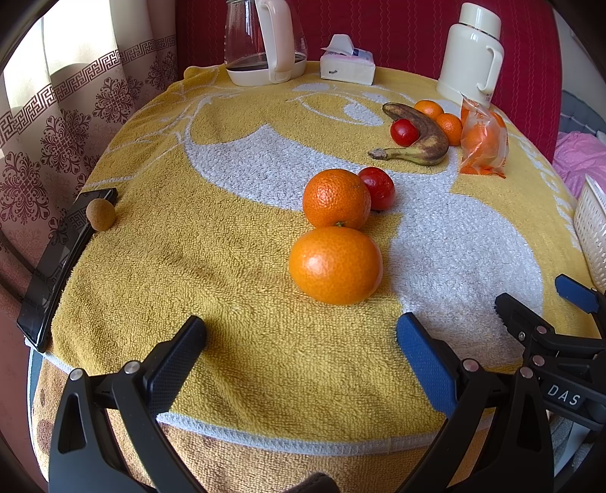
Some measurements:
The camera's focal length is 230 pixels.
From the viewpoint of this photo, the red tomato at (378, 188) is 13.8 centimetres away.
Checking the spot at pixel (241, 140) against the spot at pixel (118, 314), the one with less depth is the spot at pixel (118, 314).
The depth of the spot at pixel (446, 208) is 15.5 centimetres.
